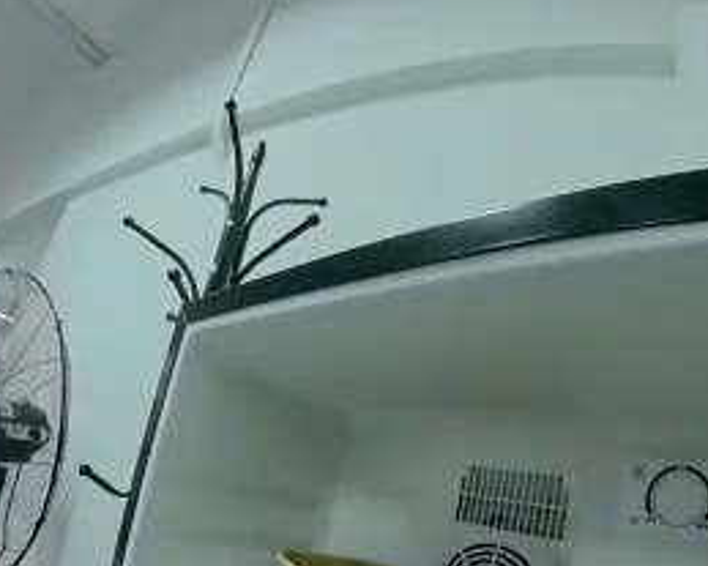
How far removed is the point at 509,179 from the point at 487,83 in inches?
12.37

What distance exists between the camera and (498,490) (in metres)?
0.29

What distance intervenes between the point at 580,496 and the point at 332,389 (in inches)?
8.05

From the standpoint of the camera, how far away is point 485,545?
0.27m

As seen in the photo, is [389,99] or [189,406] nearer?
[189,406]

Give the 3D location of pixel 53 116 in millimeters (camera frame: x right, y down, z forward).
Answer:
(-1621, -1056, 2000)

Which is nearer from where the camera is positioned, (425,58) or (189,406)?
(189,406)

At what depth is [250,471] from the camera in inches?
12.03

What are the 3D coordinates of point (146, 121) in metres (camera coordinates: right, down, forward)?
(-0.761, -0.659, 1.488)

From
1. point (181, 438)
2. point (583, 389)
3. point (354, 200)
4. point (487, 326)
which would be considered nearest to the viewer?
point (487, 326)

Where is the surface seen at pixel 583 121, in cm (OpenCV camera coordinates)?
(46.6, -34.2, 83.2)

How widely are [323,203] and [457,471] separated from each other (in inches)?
25.18

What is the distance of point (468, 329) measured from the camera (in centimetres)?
19.5

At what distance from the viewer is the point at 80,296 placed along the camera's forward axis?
3.893 feet

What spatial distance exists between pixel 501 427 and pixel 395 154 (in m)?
0.77

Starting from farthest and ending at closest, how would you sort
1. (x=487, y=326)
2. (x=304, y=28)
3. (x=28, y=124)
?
(x=28, y=124) > (x=304, y=28) > (x=487, y=326)

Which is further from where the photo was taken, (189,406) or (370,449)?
(370,449)

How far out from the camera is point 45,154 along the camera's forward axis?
1836 mm

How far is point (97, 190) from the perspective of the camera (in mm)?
1518

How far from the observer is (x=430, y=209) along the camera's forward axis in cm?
85.6

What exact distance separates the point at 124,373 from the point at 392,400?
0.87 m

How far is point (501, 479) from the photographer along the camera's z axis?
0.29 metres

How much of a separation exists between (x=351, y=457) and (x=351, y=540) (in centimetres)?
8.0
